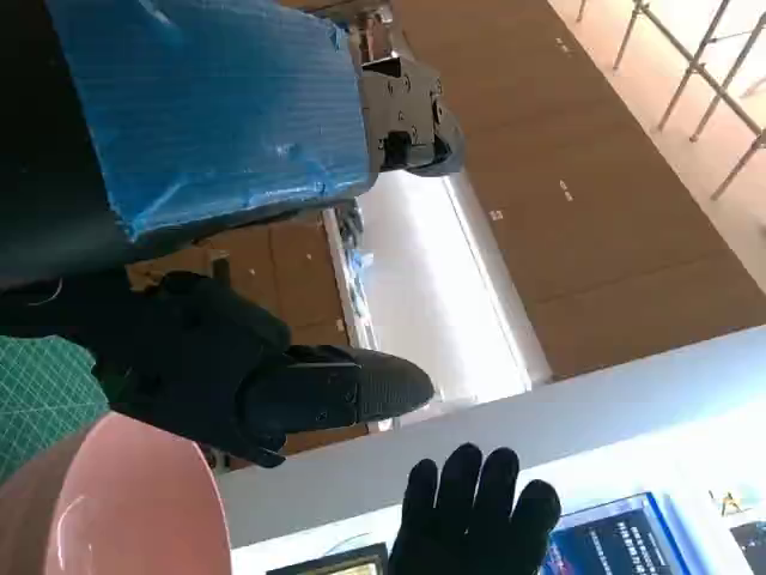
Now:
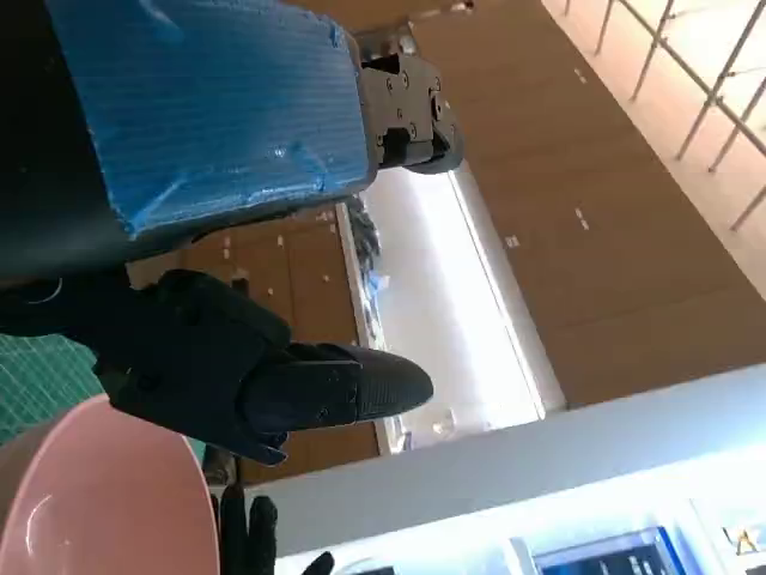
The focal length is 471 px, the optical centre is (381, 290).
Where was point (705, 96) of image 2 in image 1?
[687, 63]
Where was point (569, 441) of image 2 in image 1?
[558, 412]
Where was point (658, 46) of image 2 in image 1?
[640, 12]
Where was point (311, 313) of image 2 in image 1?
[295, 292]
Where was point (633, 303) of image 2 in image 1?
[617, 274]
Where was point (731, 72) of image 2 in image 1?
[713, 38]
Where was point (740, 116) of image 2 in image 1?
[721, 83]
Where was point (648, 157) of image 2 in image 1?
[630, 126]
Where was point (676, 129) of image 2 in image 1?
[658, 99]
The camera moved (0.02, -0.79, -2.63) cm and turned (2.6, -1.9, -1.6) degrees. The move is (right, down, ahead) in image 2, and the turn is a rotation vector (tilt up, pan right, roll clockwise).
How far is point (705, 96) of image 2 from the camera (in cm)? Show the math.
In image 1: (687, 63)
Lens distortion: small
Without the rotation = (687, 63) rotated by (-2.6, 1.9, 1.6) degrees = (709, 93)
Disparity in x = 709 - 705 = 4 px, too small to triangulate
Depth: about 270.4 cm
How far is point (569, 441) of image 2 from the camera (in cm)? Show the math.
In image 1: (558, 412)
Lens distortion: small
Without the rotation = (558, 412) rotated by (-2.6, 1.9, 1.6) degrees = (575, 442)
Disparity in x = 575 - 569 = 6 px, too small to triangulate
Depth: about 97.5 cm
